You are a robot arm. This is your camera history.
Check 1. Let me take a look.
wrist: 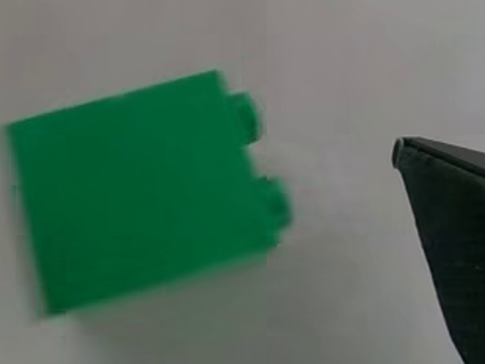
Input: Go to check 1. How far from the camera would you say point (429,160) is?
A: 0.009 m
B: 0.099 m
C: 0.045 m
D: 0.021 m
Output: B
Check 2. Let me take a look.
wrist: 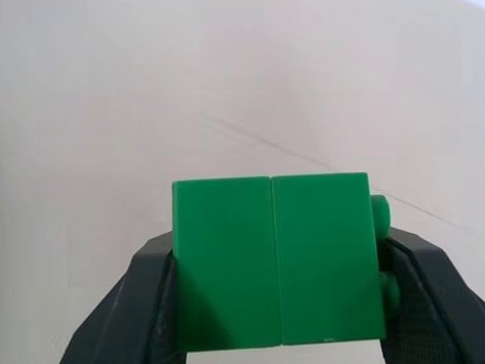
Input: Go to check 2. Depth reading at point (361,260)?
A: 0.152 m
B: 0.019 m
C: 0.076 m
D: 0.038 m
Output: C
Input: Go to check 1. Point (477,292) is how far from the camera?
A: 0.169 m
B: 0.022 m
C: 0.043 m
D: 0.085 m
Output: D
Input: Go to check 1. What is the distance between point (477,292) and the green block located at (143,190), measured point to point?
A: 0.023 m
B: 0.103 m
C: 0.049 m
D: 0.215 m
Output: C
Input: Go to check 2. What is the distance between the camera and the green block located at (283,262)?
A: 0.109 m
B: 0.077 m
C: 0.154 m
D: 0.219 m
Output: B
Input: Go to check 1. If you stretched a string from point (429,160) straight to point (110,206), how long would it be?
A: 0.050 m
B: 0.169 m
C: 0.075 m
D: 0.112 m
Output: A
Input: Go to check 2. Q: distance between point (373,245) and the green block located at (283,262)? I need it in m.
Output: 0.018 m
